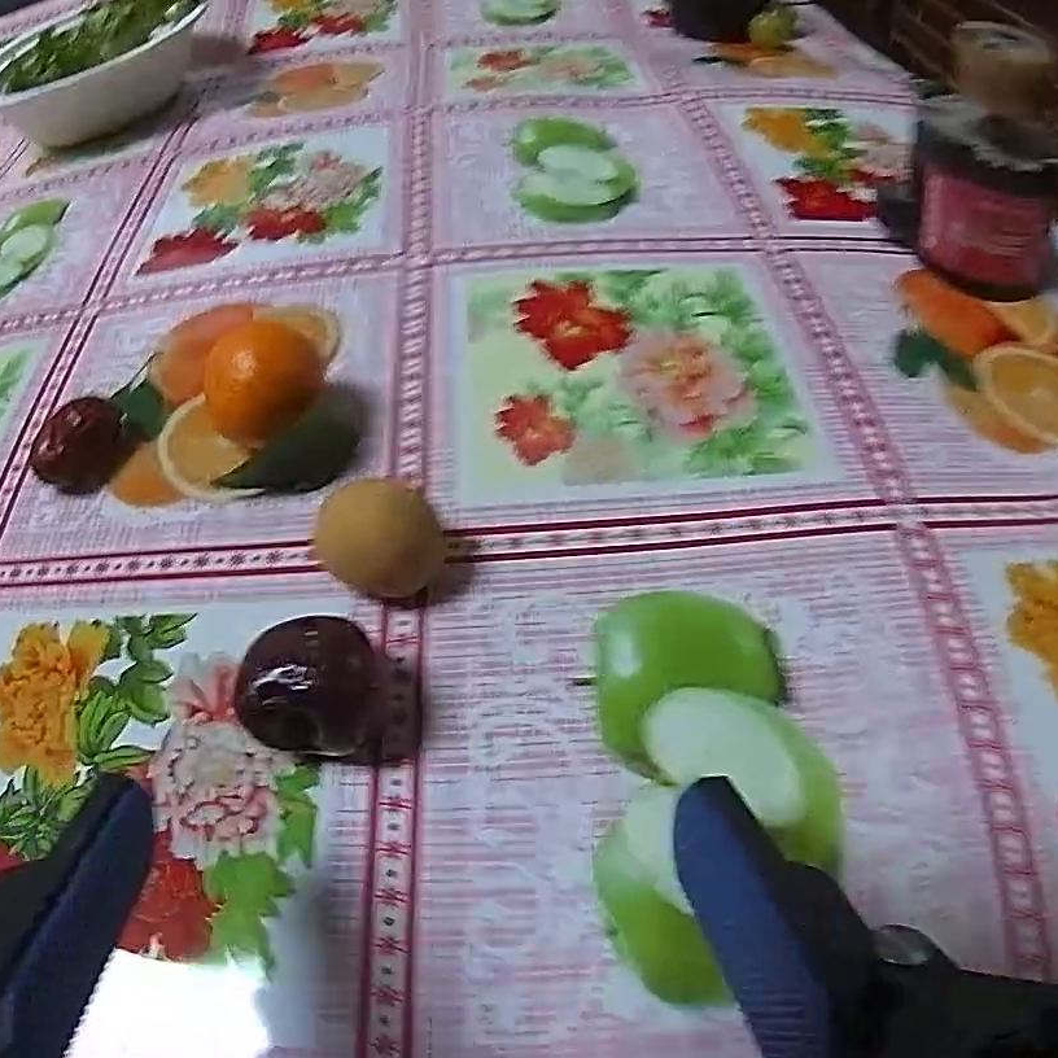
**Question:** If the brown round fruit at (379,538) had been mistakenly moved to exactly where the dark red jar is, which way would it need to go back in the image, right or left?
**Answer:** left

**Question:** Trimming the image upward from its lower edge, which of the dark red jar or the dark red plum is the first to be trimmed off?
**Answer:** the dark red plum

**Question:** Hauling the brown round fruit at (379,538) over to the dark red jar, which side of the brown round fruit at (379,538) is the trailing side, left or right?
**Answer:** left

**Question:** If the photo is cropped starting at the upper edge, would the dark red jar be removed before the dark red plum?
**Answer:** yes

